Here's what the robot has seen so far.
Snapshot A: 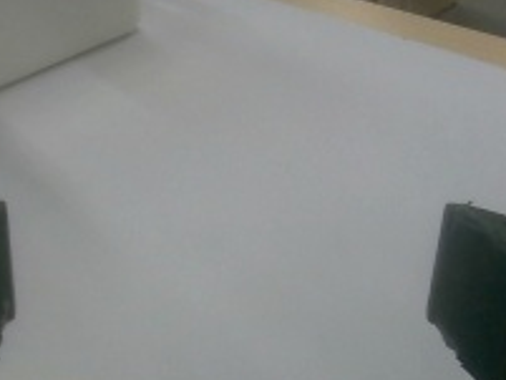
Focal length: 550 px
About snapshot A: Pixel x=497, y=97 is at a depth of 370 mm.
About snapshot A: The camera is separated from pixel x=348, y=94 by 368 mm.
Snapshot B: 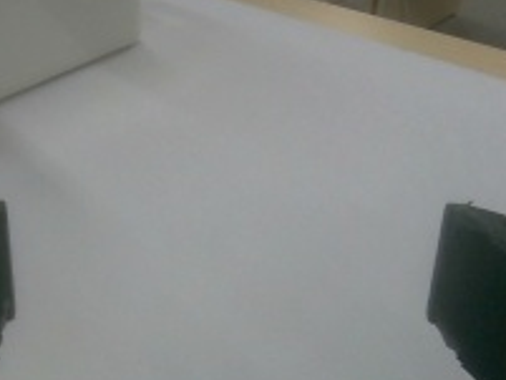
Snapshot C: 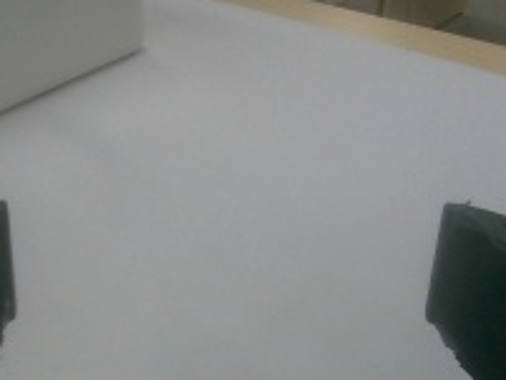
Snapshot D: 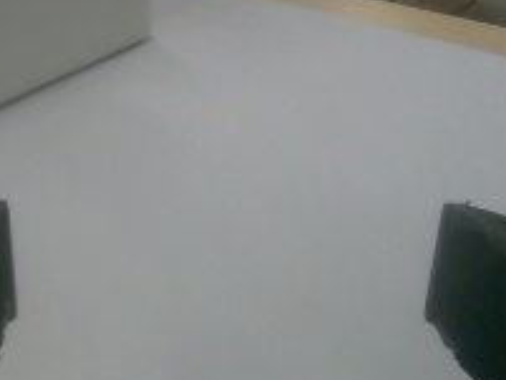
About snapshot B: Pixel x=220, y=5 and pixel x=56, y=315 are 359 mm apart.
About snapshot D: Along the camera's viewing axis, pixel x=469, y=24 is 493 mm out.
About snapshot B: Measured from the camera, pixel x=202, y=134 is 340 mm away.
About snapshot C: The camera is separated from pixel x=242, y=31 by 468 mm.
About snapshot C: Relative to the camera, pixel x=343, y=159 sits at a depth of 323 mm.
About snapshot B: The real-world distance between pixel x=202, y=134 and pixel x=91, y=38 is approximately 133 mm.
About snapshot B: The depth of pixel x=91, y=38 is 398 mm.
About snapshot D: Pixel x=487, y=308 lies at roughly 89 mm from the camera.
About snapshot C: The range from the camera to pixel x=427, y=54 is 475 mm.
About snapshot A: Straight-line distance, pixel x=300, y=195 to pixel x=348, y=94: 108 mm.
